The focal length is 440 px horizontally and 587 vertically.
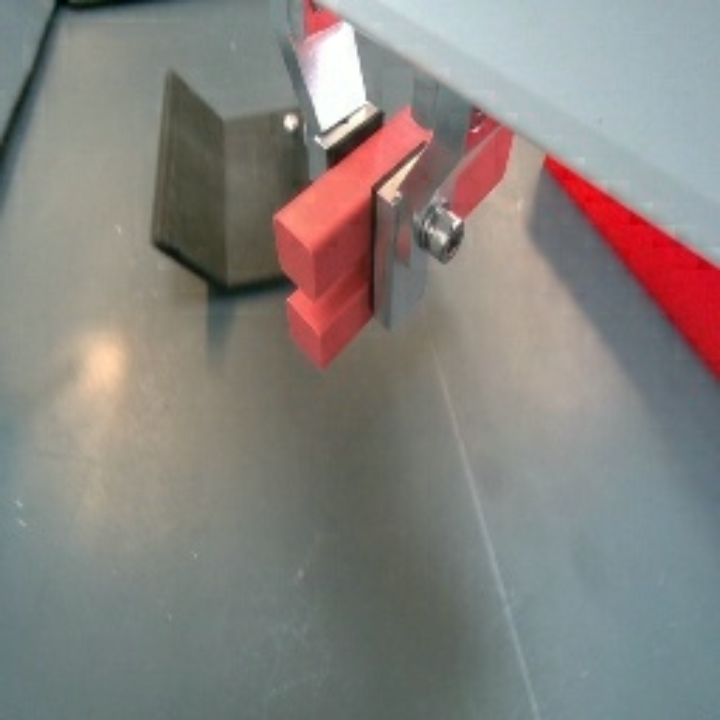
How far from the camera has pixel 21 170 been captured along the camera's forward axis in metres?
0.29

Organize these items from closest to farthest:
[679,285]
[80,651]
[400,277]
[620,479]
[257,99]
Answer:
1. [400,277]
2. [80,651]
3. [620,479]
4. [679,285]
5. [257,99]

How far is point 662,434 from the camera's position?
198 millimetres

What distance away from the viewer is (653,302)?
0.23 metres

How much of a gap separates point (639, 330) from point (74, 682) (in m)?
0.28

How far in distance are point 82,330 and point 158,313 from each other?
0.130 ft

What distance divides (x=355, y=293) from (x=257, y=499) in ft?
0.28

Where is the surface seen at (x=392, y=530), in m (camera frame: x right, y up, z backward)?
(0.017, -0.053, -0.181)

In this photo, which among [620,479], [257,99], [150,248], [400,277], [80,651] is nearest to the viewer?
[400,277]

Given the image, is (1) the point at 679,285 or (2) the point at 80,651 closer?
(2) the point at 80,651

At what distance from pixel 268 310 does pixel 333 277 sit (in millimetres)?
108

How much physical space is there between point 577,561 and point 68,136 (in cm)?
36.9

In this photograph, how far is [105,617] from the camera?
0.17 m

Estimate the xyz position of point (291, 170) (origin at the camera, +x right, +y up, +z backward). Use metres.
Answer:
(-0.038, 0.089, -0.275)

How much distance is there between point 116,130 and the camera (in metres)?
0.31

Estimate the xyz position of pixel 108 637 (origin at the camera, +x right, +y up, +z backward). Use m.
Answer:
(-0.092, -0.079, -0.164)

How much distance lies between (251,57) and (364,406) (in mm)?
261

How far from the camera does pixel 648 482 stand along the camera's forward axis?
0.616ft

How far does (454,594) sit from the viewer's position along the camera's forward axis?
0.554 feet

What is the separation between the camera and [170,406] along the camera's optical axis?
20.9cm

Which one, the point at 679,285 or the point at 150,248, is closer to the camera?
the point at 679,285

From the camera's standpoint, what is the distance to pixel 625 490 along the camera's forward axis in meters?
0.19

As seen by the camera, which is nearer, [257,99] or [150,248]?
[150,248]
